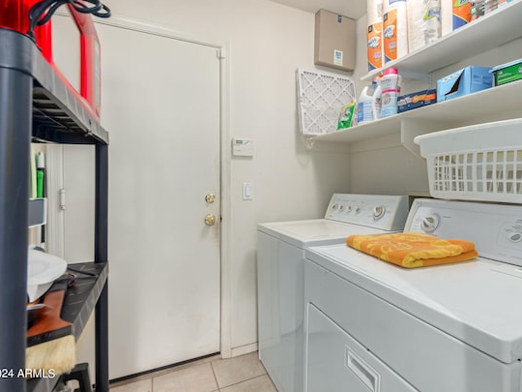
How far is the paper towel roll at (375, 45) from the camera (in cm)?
162.9
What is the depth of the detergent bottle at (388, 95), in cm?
150.7
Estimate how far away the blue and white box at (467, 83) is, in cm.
112.6
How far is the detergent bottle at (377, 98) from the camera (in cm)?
160.9
